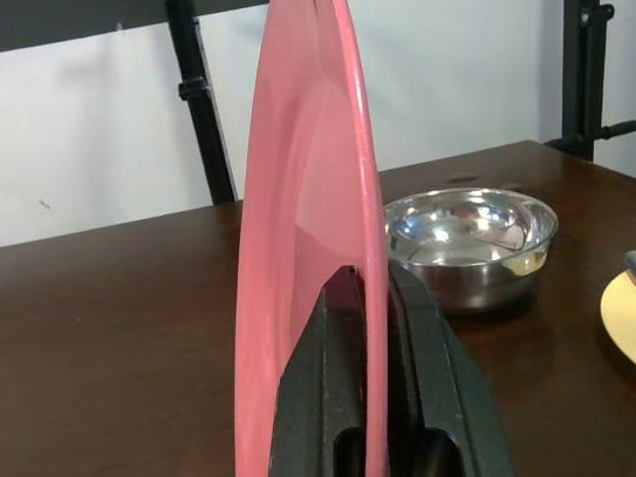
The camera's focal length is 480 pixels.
The z-distance from the camera to the point at (343, 346) is 7.7 cm.
Relative to the camera, the steel bowl at pixel (470, 240) sits at a depth of 42.7 cm.
Measured from the camera, the pink plate at pixel (301, 236) is 17.8 cm away.
The point at (364, 414) sits 7.0 cm from the camera.
From the camera's viewpoint, the farther of the point at (480, 424) and the point at (207, 387) is the point at (207, 387).
The real-world distance between the steel bowl at pixel (470, 240) and the pink plate at pixel (301, 236) is approximately 28.7 cm.
The depth of the point at (8, 474) is 32.4 cm.
